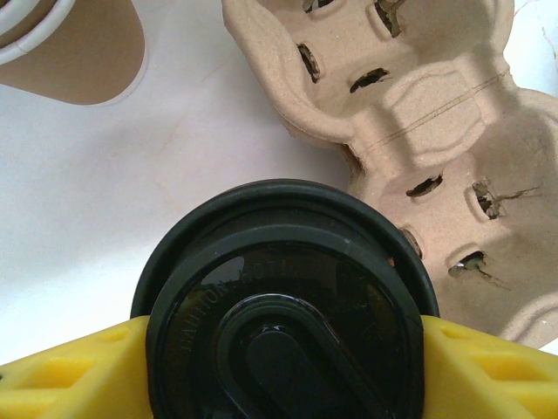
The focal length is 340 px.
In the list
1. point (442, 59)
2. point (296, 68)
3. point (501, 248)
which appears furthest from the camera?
point (501, 248)

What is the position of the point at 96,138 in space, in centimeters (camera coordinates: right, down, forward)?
(-10.6, -4.1, 19.6)

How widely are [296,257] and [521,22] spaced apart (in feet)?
0.733

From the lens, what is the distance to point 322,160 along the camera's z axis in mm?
202

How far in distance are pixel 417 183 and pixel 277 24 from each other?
9.7 centimetres

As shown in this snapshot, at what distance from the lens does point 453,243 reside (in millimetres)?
181

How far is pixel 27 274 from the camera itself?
0.646 ft

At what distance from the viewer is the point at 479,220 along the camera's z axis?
0.181 metres

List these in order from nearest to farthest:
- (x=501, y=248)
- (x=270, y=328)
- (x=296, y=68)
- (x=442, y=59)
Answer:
(x=270, y=328) < (x=296, y=68) < (x=442, y=59) < (x=501, y=248)

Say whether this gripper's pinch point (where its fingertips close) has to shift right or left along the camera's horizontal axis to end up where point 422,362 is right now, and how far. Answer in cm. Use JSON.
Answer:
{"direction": "right", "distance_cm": 3.4}

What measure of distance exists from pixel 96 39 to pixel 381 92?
0.116m

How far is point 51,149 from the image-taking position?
19.6 cm

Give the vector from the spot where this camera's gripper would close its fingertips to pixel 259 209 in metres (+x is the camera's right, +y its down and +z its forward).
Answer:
(-0.007, -0.035, 0.001)

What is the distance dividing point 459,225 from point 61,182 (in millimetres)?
223

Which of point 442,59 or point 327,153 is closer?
point 442,59

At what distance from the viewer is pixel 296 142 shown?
0.658 ft

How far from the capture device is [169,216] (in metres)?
0.199

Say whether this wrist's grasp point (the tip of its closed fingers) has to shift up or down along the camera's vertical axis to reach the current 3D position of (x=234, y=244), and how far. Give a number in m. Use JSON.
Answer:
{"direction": "up", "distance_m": 0.027}

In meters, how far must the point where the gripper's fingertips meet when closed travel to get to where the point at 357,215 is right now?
0.039

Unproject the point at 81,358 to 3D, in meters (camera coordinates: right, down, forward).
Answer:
(-0.041, 0.031, 0.071)

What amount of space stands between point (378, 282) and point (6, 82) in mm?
153

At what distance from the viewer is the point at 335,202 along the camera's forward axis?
0.315 feet

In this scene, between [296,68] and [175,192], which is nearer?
[296,68]

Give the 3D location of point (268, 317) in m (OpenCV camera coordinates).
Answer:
(-0.003, 0.026, 0.081)

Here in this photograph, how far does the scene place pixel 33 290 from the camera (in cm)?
19.7

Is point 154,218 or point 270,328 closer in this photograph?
point 270,328
